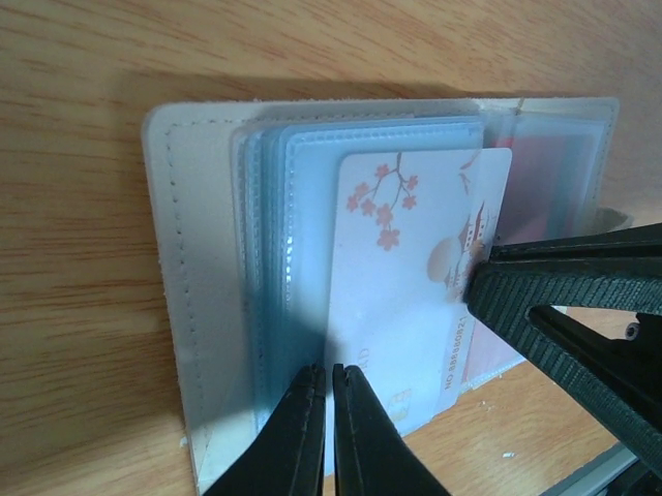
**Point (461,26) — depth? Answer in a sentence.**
In this image, the depth of point (461,26) is roughly 9.8 centimetres.

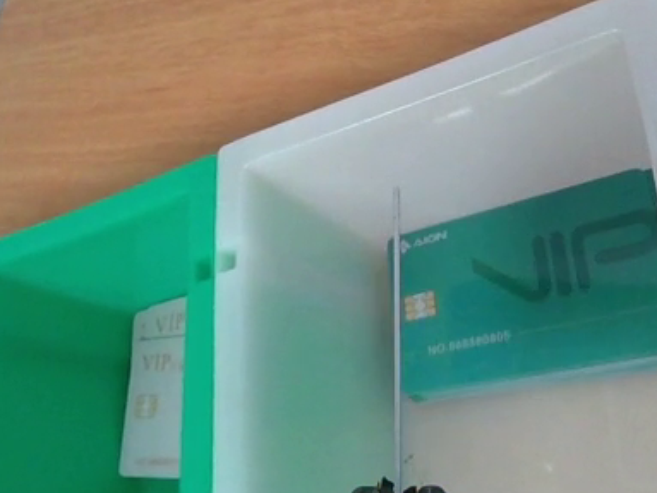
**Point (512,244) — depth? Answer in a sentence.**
In this image, the depth of point (512,244) is roughly 20.3 centimetres.

